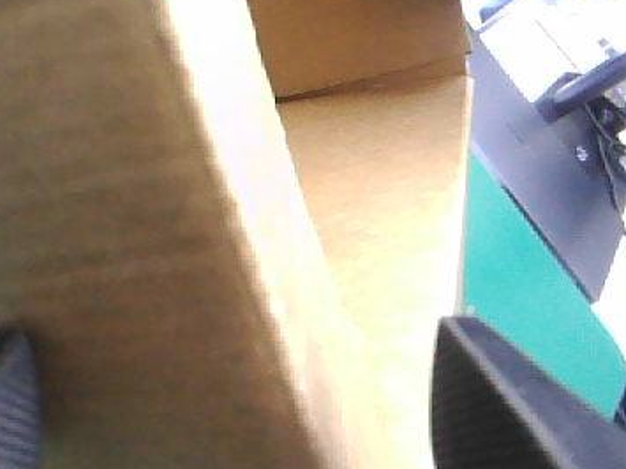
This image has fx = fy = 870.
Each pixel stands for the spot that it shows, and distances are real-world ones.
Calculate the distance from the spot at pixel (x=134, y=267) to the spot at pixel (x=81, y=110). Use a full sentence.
The 3D distance between the spot at pixel (x=134, y=267) and the spot at pixel (x=81, y=110) comes to 2.1 cm.

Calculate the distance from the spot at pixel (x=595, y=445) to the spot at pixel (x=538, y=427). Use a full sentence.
The 3D distance between the spot at pixel (x=595, y=445) and the spot at pixel (x=538, y=427) comes to 0.5 cm.

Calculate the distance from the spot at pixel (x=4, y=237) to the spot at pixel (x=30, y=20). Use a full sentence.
The 3D distance between the spot at pixel (x=4, y=237) and the spot at pixel (x=30, y=20) comes to 2.9 cm.

